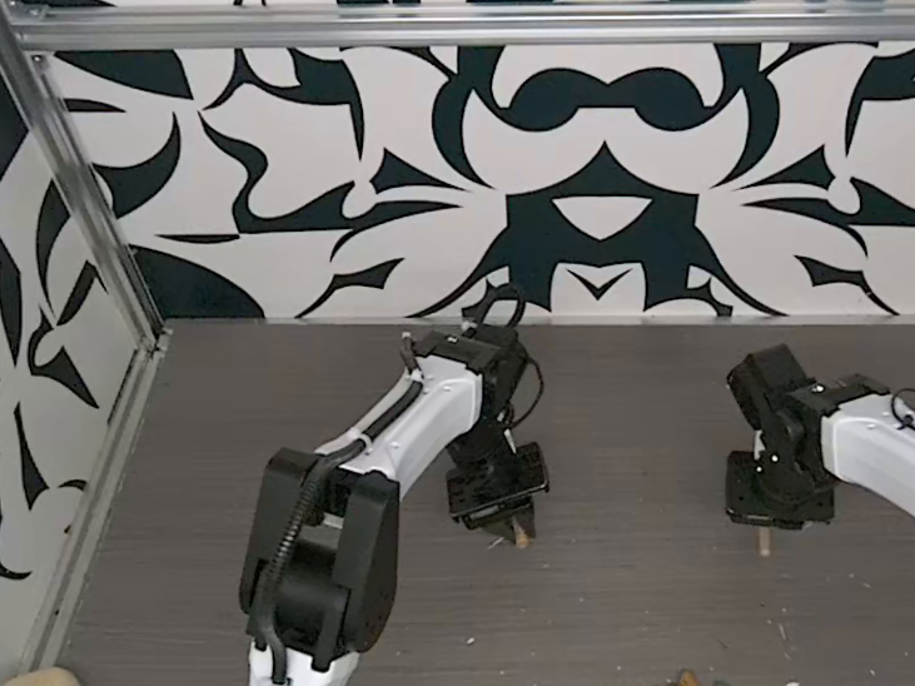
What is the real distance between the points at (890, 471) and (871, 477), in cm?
2.8
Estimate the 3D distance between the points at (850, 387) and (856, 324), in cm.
52.5
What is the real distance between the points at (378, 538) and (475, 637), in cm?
35.9
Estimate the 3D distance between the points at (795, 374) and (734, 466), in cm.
13.3
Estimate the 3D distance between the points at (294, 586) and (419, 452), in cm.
13.7
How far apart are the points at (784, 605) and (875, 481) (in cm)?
32.0
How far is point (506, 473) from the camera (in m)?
0.953
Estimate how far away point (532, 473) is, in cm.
94.3
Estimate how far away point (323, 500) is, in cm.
67.0
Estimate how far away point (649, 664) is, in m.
0.939
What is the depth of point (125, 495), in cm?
107.4
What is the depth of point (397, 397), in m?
0.732
